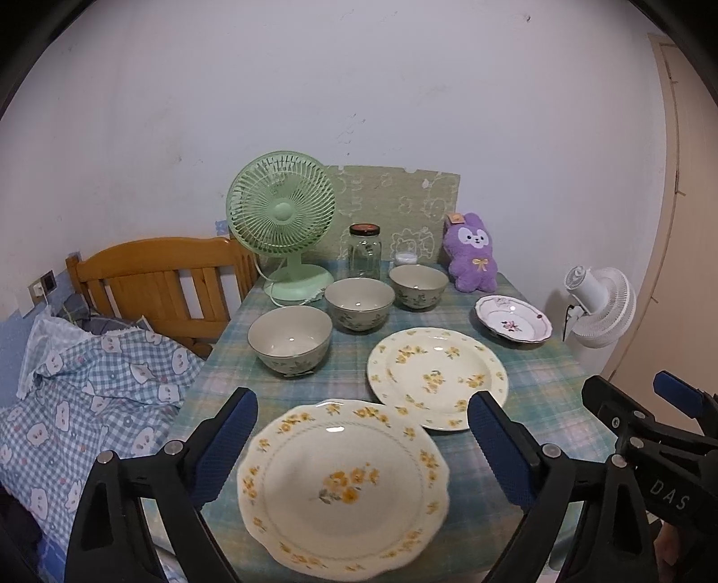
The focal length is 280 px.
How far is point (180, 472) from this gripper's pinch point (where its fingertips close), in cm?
9.1

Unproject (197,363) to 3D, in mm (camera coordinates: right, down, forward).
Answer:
(-502, 154, 723)

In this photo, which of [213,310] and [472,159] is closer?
[472,159]

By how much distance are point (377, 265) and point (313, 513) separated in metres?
0.526

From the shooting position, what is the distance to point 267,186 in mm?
435

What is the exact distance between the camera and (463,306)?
59.2cm

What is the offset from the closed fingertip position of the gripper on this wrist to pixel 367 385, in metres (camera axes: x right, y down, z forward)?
(0.008, 0.070, 0.262)

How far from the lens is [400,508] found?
0.737 ft

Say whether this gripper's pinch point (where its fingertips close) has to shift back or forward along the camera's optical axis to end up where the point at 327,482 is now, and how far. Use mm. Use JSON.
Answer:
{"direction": "forward", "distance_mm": 124}

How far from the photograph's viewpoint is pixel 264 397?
1.191 ft

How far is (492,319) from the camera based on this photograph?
537mm

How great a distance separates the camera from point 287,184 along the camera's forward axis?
0.440m

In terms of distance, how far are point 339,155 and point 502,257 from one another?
566 mm

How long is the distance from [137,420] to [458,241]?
91.3 centimetres

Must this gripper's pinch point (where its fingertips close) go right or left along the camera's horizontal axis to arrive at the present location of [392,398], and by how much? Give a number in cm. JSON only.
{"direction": "right", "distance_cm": 3.8}

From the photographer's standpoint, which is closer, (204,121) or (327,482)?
(327,482)

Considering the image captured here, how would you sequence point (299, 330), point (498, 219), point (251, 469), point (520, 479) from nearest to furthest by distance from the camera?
point (520, 479)
point (251, 469)
point (299, 330)
point (498, 219)

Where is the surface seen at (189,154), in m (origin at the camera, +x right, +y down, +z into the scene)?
(-0.489, -0.450, 0.571)

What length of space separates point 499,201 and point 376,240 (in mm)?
400

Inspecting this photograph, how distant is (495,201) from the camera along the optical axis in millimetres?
680

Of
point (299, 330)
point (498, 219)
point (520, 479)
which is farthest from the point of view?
point (498, 219)

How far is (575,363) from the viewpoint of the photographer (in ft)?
1.367

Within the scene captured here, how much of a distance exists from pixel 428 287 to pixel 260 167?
42.1cm

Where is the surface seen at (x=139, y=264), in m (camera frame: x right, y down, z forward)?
(-0.748, -0.162, 0.696)

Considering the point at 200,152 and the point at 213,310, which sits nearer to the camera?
the point at 200,152

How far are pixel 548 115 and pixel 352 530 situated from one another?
1.030 meters

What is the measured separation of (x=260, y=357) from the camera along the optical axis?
0.347 metres
